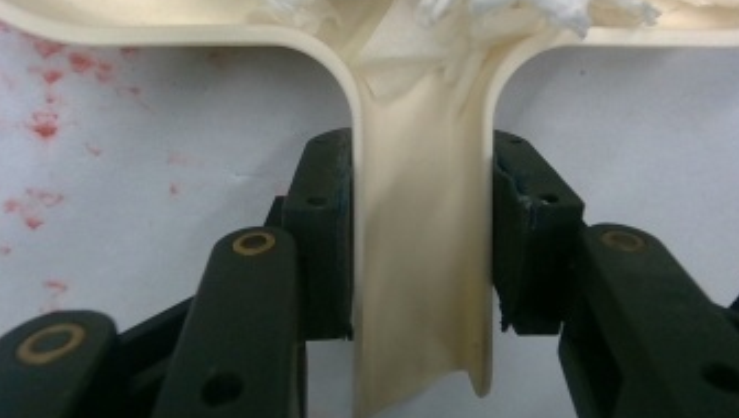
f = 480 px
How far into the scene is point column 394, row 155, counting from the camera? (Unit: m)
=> 0.088 meters
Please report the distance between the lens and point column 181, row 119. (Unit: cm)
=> 10.5 centimeters
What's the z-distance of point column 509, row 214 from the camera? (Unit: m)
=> 0.068 meters
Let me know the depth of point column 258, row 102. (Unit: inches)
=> 4.1 inches
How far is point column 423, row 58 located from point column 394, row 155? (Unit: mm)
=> 18 millimeters
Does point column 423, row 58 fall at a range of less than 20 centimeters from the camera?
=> Yep
